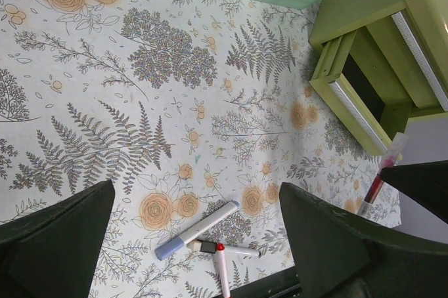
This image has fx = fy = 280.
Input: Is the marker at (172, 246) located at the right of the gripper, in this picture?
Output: No
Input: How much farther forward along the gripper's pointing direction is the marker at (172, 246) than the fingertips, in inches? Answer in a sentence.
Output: Along where the gripper points, the separation between its tips and the marker at (172, 246) is 1.4 inches.
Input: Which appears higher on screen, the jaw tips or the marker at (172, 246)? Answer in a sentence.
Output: In the photo, the jaw tips appear higher than the marker at (172, 246).
